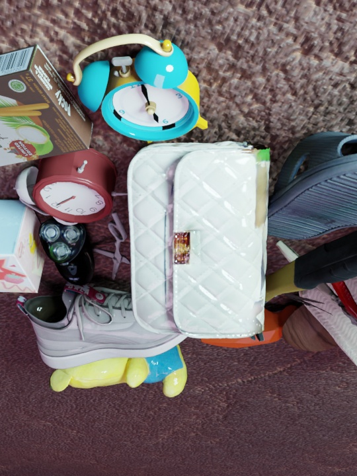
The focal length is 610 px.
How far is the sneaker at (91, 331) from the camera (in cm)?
85.3
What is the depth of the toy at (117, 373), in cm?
96.7
